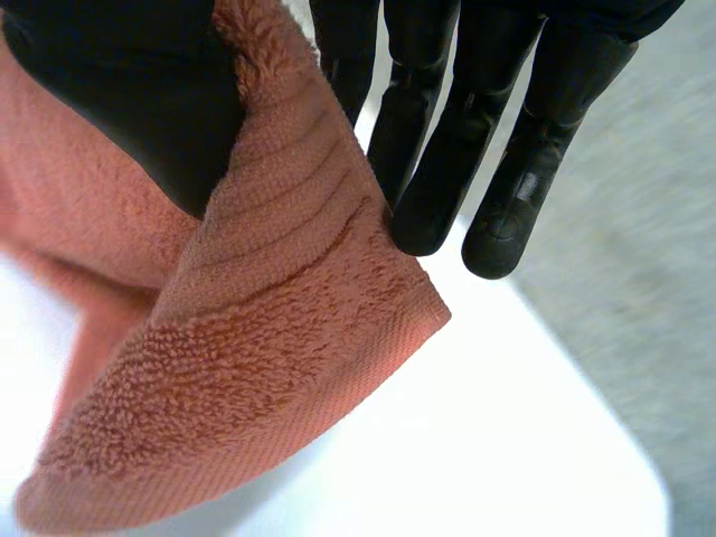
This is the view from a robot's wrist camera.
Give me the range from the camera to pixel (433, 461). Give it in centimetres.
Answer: 36.5 centimetres
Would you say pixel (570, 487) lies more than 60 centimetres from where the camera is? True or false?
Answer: false
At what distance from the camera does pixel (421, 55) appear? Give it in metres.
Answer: 0.130 metres
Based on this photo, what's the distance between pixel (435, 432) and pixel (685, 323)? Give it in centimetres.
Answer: 41.1 centimetres
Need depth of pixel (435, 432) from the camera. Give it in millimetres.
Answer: 388 millimetres
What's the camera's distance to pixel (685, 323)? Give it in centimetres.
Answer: 57.1 centimetres
